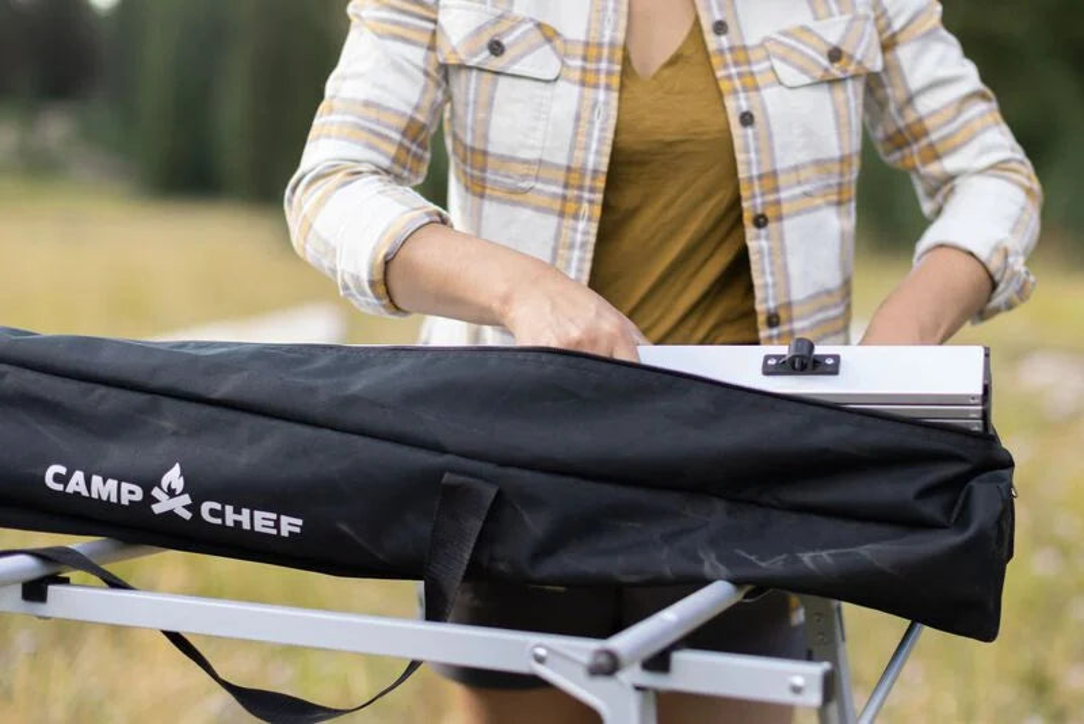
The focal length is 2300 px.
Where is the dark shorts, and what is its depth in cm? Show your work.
Location: (617, 614)
Edge pixels: (451, 620), (801, 622)
Size in pixels = sqrt((801 - 451)^2 + (622 - 620)^2) = 350 px
Actual size: about 32.7 cm
Distance = focal length * actual size / size in pixels = 2300 * 32.7 / 350 = 214.9 cm
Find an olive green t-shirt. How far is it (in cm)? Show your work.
Location: (676, 209)
Edge pixels: (684, 342), (693, 25)
Size in pixels = sqrt((693 - 684)^2 + (342 - 25)^2) = 317 px
Actual size: about 30.4 cm
Distance = focal length * actual size / size in pixels = 2300 * 30.4 / 317 = 220.6 cm
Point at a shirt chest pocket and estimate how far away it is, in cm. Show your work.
Location: (823, 98)
Edge pixels: (817, 194), (828, 18)
Size in pixels = sqrt((828 - 817)^2 + (194 - 18)^2) = 176 px
Actual size: about 17.2 cm
Distance = focal length * actual size / size in pixels = 2300 * 17.2 / 176 = 224.8 cm
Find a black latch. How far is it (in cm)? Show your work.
Location: (800, 361)
Edge pixels: (760, 366), (839, 359)
Size in pixels = sqrt((839 - 760)^2 + (366 - 359)^2) = 79 px
Actual size: about 6.3 cm
Distance = focal length * actual size / size in pixels = 2300 * 6.3 / 79 = 183.4 cm
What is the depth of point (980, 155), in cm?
231.4
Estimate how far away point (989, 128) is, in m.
2.323
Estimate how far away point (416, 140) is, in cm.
216.9
